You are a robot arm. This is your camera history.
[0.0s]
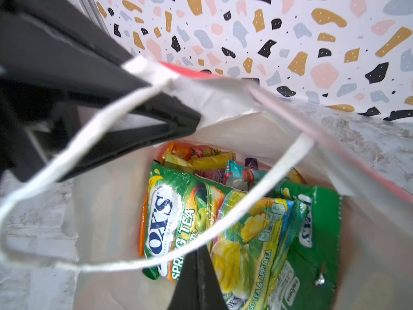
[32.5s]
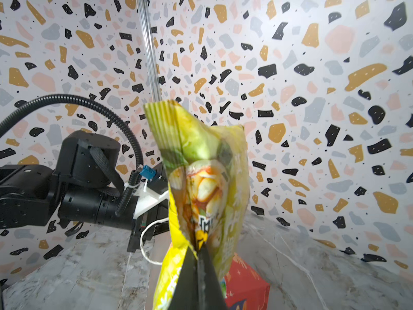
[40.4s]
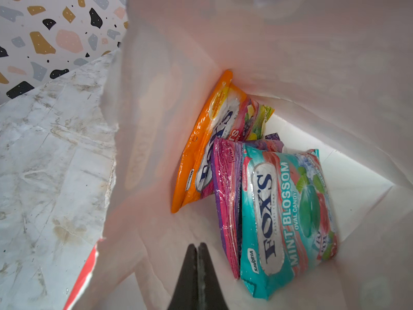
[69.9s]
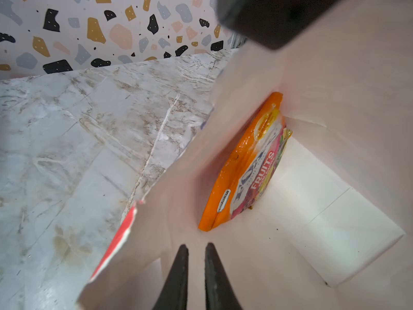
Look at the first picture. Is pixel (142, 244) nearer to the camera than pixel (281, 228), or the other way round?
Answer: Should be pixel (281, 228).
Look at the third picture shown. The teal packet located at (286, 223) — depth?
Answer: 17.2 cm, roughly.
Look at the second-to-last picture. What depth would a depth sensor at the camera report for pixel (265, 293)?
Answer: It's roughly 15.2 cm from the lens.
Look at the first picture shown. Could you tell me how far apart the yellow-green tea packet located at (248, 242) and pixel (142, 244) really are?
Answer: 11.8 cm
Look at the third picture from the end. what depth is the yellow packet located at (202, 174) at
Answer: About 8.1 cm.
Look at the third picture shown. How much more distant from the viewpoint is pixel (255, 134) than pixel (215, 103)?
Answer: 7.1 cm more distance.
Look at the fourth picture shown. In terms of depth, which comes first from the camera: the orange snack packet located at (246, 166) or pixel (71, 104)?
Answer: The orange snack packet located at (246, 166), it seems.
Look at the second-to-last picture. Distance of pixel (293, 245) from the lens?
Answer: Approximately 17.3 cm.
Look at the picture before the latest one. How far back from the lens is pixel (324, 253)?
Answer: Close to 19.3 cm.
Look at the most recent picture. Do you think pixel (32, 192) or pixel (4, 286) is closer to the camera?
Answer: I'd say pixel (4, 286).
